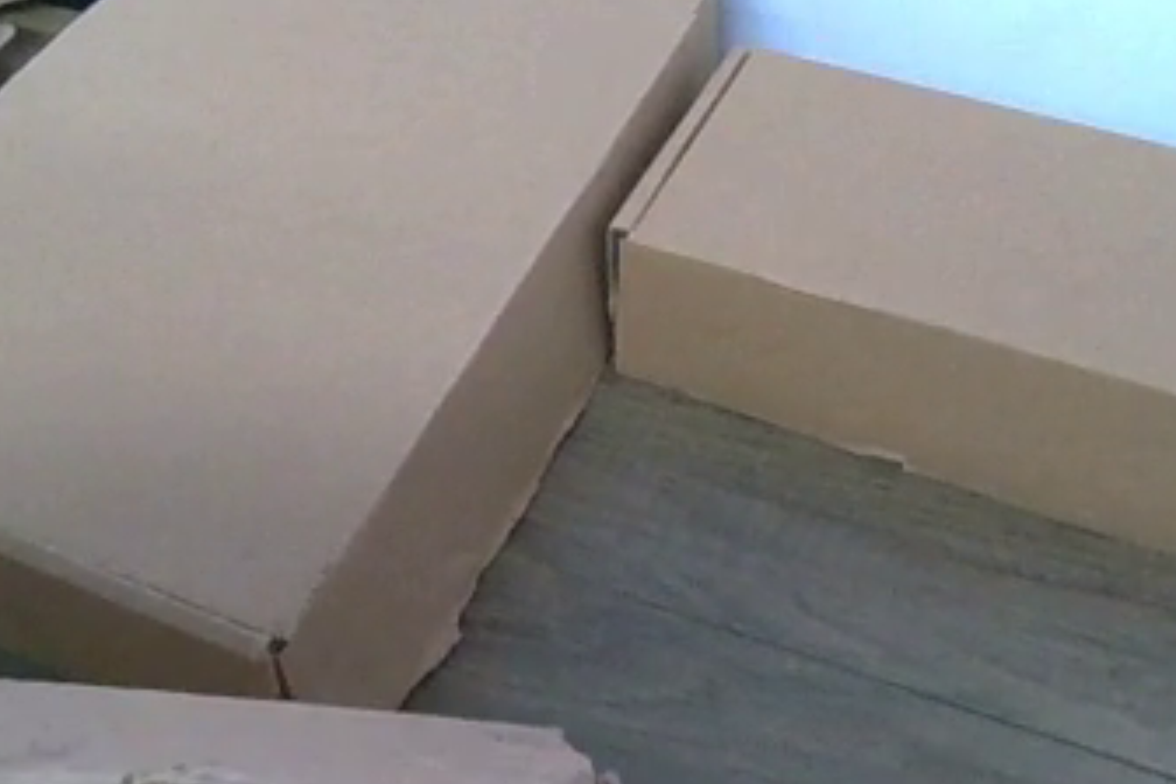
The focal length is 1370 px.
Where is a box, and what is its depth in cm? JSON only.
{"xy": [1090, 327], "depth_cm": 33.3}
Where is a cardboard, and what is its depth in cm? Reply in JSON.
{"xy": [190, 386], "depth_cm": 32.8}
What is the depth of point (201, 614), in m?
0.289
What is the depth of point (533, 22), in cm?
40.7
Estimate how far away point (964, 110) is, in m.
0.383
